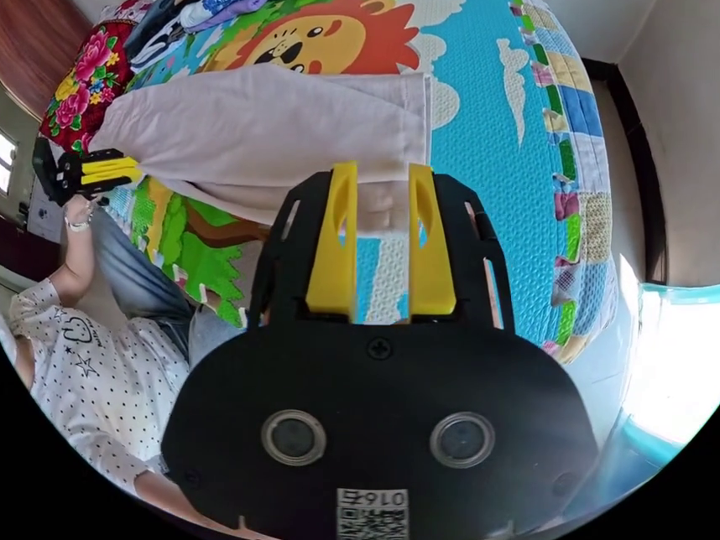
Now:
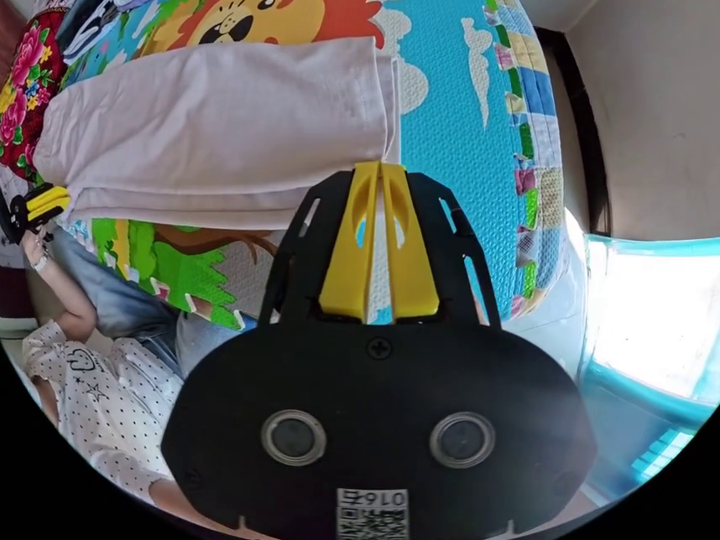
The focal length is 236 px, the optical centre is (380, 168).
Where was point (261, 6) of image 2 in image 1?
[310, 34]
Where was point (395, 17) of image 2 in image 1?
[431, 40]
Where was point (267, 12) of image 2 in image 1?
[315, 39]
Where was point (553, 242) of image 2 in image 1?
[598, 280]
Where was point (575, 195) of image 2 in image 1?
[630, 239]
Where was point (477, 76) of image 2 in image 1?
[512, 93]
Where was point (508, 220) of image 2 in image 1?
[545, 248]
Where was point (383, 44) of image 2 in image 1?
[417, 65]
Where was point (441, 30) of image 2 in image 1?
[476, 51]
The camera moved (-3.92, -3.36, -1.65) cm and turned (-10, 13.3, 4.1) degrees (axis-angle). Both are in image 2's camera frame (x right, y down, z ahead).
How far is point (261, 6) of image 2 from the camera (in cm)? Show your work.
Match in image 1: (310, 34)
Lens distortion: too large to triangulate
Depth ≈ 38.9 cm
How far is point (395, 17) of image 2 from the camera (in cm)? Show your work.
Match in image 1: (431, 40)
Lens distortion: too large to triangulate
Depth ≈ 36.6 cm
